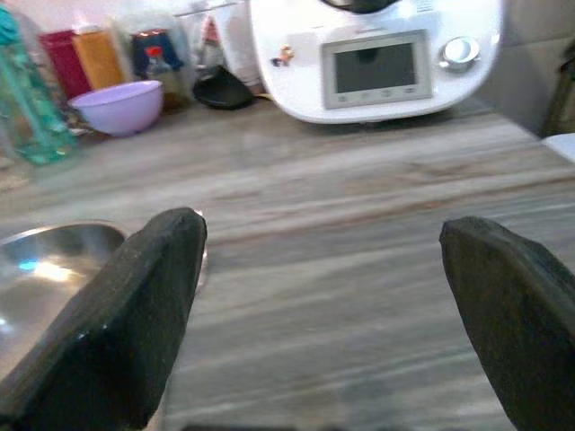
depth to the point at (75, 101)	54.6 centimeters
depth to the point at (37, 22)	65.7 centimeters
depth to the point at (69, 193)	39.7 centimeters
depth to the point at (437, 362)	16.0 centimeters
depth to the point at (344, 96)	40.1 centimeters
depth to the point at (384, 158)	34.8 centimeters
